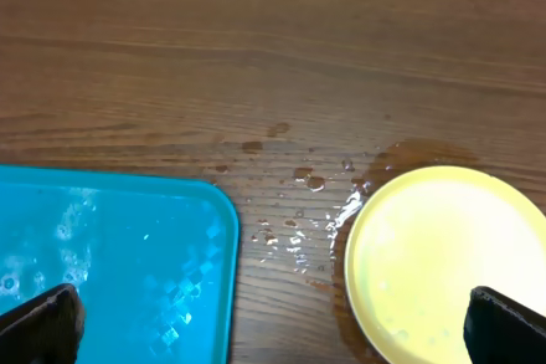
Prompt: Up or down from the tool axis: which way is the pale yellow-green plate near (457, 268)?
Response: down

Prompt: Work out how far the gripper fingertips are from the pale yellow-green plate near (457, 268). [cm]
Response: about 31.8 cm

